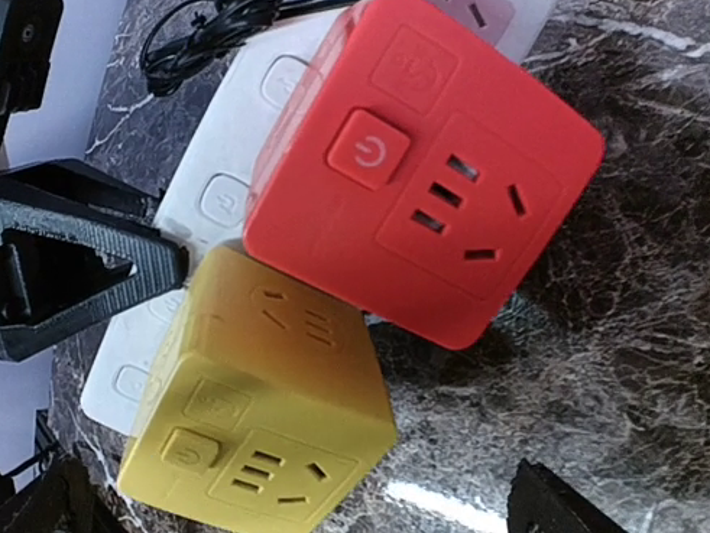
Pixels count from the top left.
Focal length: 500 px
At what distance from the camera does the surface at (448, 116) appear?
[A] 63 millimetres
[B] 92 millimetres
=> [B]
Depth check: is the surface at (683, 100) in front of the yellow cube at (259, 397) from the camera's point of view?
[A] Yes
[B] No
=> [B]
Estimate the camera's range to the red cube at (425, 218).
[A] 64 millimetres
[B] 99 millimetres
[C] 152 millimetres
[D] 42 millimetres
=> [B]
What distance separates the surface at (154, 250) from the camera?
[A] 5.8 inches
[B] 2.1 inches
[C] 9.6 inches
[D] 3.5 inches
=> [A]
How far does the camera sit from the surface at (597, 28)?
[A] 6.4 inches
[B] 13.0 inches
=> [A]
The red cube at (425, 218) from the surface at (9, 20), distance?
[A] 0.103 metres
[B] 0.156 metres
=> [B]
